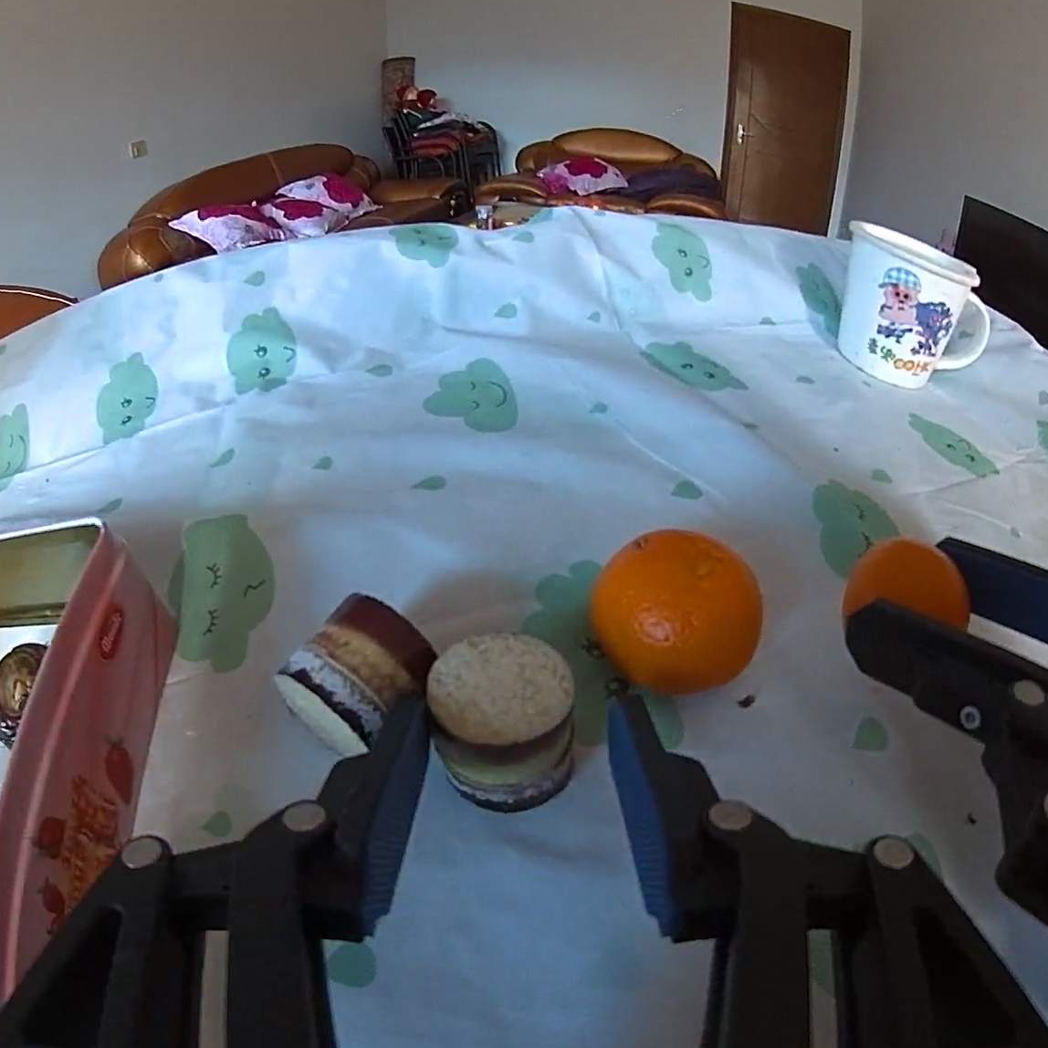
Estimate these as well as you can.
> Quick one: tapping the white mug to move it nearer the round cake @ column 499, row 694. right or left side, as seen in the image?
Right.
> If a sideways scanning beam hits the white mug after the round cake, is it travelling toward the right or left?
Right.
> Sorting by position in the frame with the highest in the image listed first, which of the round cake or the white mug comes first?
The white mug.
